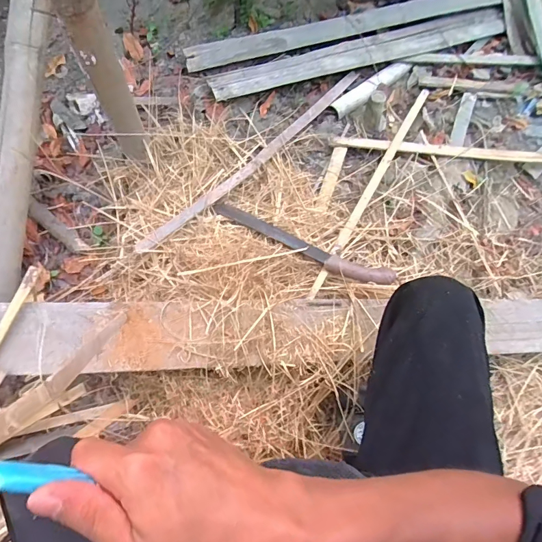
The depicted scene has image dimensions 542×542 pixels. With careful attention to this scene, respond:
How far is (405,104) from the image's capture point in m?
1.030

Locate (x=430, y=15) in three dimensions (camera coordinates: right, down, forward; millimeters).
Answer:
(468, -751, 1128)

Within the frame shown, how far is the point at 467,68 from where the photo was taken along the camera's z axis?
1.093 meters

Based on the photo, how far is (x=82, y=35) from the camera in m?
0.571

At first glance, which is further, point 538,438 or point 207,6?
point 207,6

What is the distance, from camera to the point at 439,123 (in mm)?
1022

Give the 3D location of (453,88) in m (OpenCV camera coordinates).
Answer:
(0.506, -0.506, 1.064)

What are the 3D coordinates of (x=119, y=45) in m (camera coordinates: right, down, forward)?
(-0.397, -0.590, 1.004)

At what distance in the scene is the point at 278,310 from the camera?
25.74 inches

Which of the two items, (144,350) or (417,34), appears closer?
(144,350)

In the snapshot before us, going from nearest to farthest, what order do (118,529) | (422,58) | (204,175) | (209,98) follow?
(118,529), (204,175), (209,98), (422,58)

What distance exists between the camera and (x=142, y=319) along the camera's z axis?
631 mm

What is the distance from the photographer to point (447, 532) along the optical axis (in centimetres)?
25.5

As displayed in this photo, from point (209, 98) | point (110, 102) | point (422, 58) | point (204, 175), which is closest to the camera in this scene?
point (110, 102)

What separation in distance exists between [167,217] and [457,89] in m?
0.868

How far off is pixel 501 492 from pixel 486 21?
54.52 inches

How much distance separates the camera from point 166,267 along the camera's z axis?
77.4cm

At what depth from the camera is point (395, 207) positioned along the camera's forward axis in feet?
2.919

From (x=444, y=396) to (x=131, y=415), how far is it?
55.6 cm

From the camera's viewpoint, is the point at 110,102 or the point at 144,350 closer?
the point at 144,350

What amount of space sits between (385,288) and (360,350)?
0.431 feet

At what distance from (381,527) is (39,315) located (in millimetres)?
578

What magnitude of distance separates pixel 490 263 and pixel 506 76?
2.132ft
